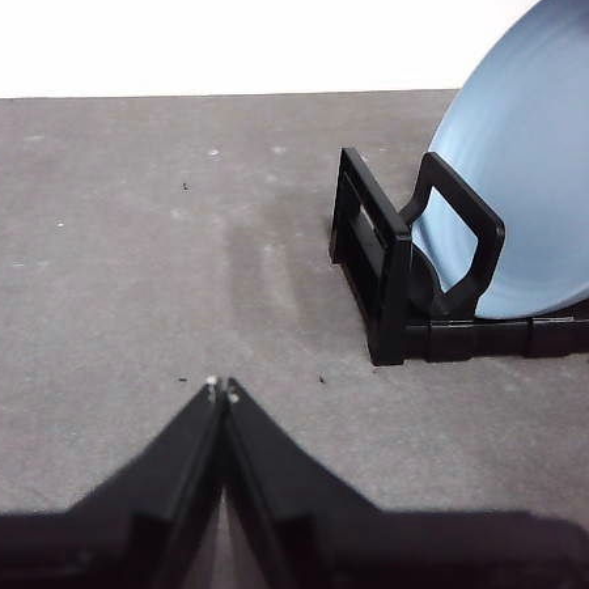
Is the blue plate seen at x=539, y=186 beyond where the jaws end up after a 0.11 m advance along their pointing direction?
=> Yes
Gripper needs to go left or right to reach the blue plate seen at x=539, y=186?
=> Hmm, right.
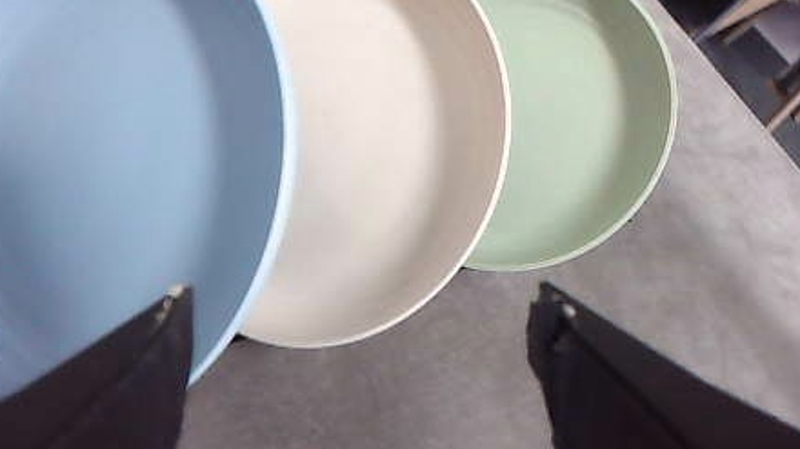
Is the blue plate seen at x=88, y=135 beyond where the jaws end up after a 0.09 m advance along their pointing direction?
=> Yes
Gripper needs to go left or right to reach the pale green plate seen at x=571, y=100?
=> Hmm, right.
